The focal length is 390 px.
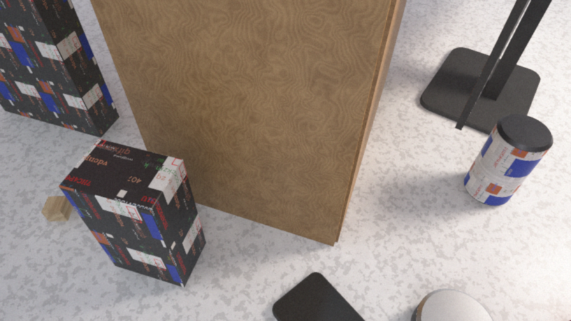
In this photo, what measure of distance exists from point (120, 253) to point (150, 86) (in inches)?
7.62

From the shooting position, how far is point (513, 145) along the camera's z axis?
46.8 cm

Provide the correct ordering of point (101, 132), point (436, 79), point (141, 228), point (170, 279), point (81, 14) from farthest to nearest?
point (81, 14)
point (436, 79)
point (101, 132)
point (170, 279)
point (141, 228)

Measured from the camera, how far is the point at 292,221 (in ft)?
1.627

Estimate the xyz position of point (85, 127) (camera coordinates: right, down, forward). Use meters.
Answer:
(-0.318, -0.052, 0.618)

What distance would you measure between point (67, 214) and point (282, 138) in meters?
0.334

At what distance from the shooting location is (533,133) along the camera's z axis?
1.565 feet

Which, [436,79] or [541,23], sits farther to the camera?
[541,23]

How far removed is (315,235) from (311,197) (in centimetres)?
8.1

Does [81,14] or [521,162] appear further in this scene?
[81,14]

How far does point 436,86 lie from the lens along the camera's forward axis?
2.333 ft

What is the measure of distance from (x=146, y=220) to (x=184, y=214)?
62mm

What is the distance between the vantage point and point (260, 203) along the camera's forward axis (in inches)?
19.31

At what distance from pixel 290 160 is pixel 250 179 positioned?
0.237 feet

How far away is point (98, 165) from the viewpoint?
374mm

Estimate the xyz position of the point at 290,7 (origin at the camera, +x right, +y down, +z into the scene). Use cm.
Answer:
(0.3, -11.0, 28.2)

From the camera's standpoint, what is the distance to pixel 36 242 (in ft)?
1.653

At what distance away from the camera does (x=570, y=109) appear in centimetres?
69.0

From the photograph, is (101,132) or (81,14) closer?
(101,132)

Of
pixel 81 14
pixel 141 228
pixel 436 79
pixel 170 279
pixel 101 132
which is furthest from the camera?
pixel 81 14

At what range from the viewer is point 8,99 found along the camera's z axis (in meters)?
0.630

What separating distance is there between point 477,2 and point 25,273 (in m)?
1.044

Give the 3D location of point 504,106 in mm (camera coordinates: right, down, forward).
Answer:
(381, -94, 678)
